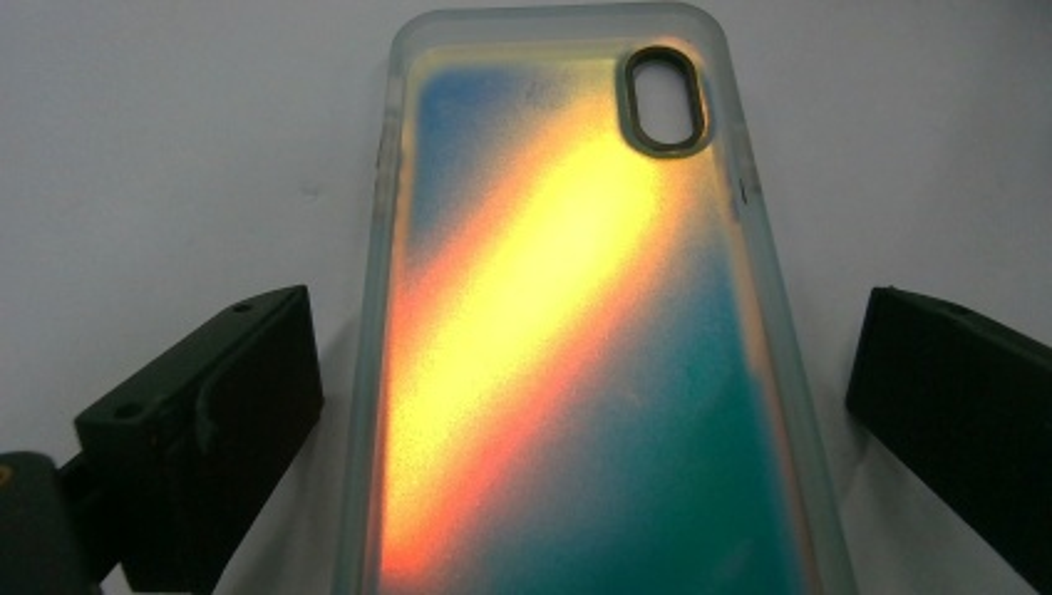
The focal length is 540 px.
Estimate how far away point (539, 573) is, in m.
0.085
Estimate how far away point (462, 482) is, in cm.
9.0
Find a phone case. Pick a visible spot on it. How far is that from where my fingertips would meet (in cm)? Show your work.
Where the fingertips would meet: at (574, 307), depth: about 11.2 cm
Phone case: at (571, 335), depth: about 10.1 cm
Ahead = object depth - fingertip depth = 10.1 - 11.2 = -1.1 cm
Right of the fingertips: about -0.1 cm
Down from the fingertips: about 0.5 cm
Straight-line distance = sqrt(ahead^2 + right^2 + down^2) = sqrt((-1.1)^2 + (-0.1)^2 + 0.5^2) = 1.2 cm
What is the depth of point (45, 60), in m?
0.131
